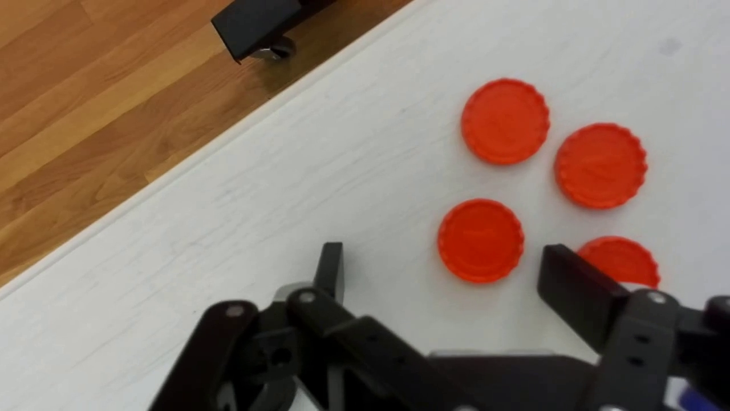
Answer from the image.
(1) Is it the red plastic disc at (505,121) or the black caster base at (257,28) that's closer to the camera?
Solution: red plastic disc
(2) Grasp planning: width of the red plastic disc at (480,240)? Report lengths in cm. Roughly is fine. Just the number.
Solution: 3
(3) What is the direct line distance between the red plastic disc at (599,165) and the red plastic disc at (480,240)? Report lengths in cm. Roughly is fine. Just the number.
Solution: 5
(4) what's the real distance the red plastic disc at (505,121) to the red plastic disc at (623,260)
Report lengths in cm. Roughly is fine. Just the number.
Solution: 7
